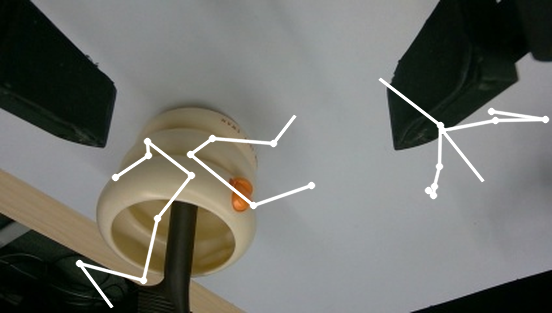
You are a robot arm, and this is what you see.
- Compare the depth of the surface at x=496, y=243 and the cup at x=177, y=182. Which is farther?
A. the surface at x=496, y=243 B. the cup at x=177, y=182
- A
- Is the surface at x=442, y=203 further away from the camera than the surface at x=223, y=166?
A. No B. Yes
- B
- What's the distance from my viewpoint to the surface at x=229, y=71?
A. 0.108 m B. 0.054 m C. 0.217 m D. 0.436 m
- C
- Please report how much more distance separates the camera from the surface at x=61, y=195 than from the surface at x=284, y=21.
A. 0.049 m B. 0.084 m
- B
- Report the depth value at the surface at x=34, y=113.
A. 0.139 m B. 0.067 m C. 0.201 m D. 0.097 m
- B
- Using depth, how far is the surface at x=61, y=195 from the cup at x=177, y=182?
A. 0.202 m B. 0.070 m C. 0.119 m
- A
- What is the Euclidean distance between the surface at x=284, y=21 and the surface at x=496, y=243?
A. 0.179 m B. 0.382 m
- B
